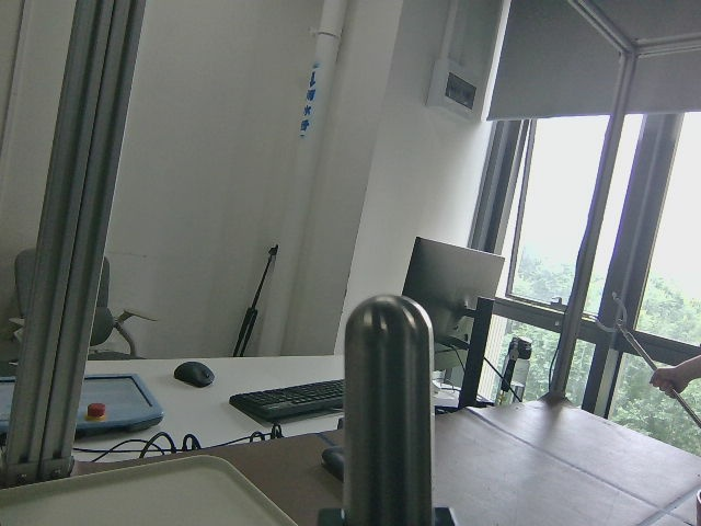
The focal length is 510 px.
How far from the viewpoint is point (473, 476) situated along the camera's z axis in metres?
0.79

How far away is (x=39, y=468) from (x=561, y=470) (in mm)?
784

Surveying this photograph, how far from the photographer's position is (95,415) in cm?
89.1

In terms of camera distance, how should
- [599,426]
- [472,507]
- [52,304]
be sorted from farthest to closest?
[599,426] > [472,507] > [52,304]

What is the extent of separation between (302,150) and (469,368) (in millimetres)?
1724

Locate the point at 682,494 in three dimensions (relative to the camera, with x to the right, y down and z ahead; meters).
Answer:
(0.571, 0.394, 0.870)

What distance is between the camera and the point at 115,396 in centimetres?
101.3

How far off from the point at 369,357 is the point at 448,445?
33.71 inches

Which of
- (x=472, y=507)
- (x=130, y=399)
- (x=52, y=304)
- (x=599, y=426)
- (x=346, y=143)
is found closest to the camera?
(x=52, y=304)

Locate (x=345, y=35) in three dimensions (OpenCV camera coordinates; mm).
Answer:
(-28, -1197, 2648)

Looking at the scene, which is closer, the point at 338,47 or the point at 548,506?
the point at 548,506

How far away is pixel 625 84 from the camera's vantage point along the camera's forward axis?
1.31 meters

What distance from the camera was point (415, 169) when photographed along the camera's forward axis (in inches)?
105.36

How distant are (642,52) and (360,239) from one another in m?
1.42

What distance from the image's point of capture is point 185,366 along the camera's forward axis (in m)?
1.25

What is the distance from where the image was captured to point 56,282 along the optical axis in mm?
536

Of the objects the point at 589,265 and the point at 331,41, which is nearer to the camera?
the point at 589,265

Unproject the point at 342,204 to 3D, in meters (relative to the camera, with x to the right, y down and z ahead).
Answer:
(-0.043, -0.307, 2.537)

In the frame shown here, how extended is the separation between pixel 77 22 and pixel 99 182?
16.2 centimetres

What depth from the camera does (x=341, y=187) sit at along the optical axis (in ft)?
8.38

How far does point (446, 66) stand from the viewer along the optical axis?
2682mm

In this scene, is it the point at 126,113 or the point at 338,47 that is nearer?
the point at 126,113

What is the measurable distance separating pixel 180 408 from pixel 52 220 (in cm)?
63.6
